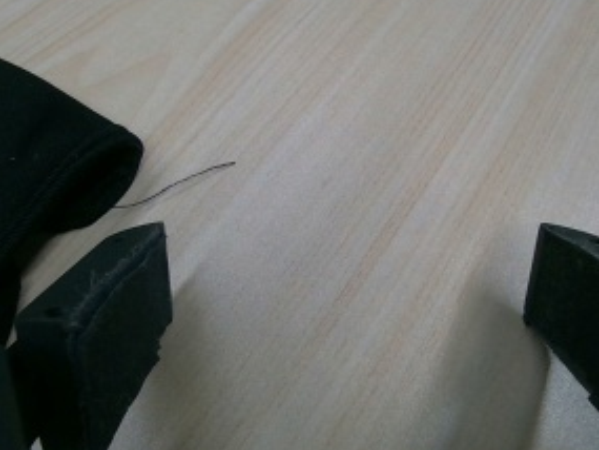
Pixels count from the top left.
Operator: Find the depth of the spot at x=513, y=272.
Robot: 4.3 in.
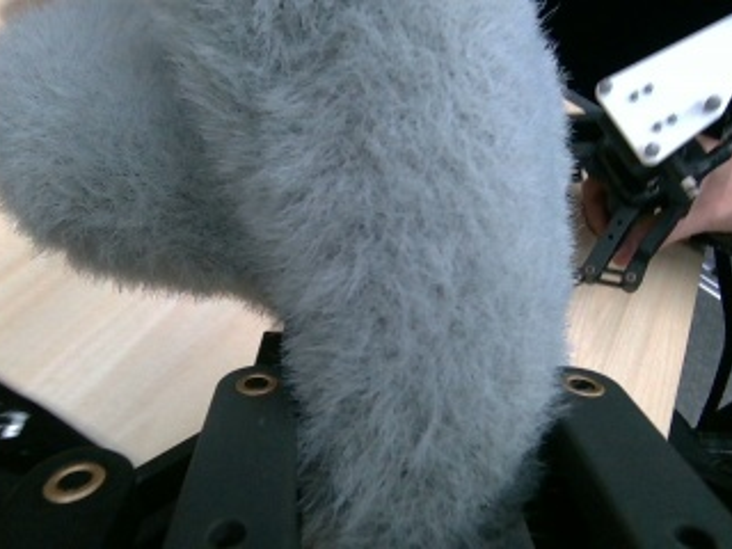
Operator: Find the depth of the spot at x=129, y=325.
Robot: 10.2 in.
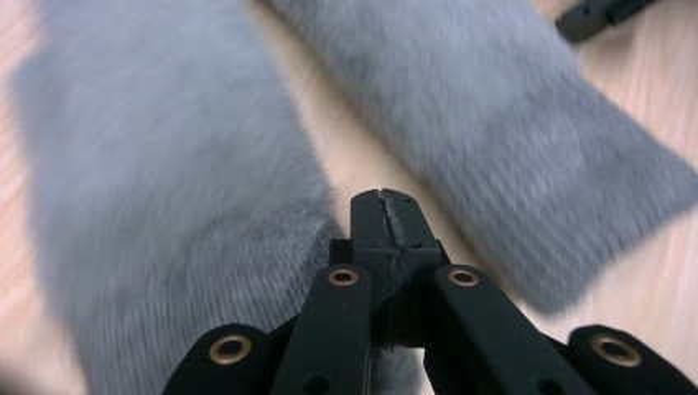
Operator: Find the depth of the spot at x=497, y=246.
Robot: 4.5 in.
